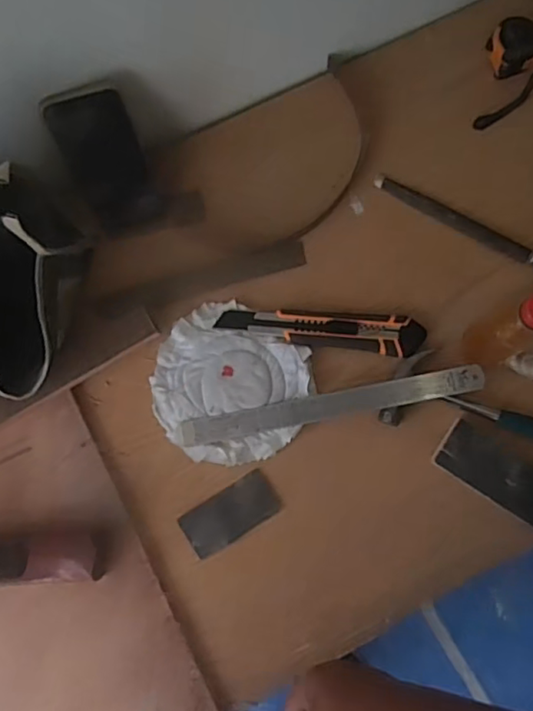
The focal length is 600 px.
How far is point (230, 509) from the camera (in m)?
0.641
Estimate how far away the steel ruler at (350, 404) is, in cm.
65.5
